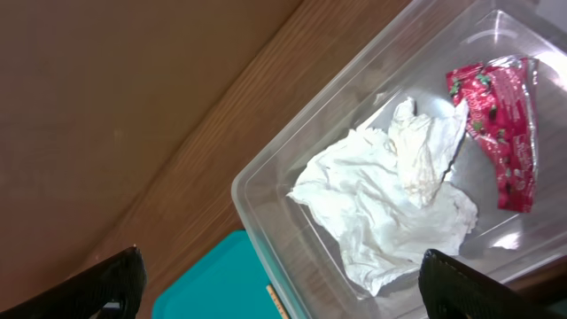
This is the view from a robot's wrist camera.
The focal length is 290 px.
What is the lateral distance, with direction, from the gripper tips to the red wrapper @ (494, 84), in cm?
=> 18.8 centimetres to the right.
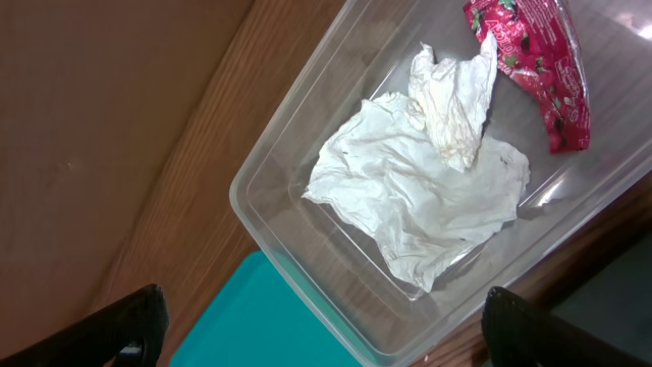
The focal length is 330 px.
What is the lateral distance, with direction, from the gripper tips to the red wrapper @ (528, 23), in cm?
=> 14.9 centimetres to the right.
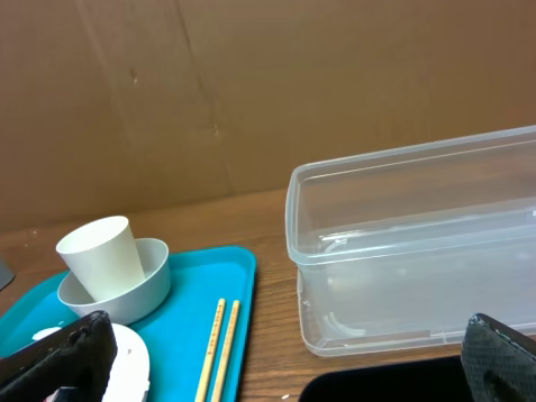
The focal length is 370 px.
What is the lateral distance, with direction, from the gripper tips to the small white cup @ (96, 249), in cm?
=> 19.6 centimetres to the left.
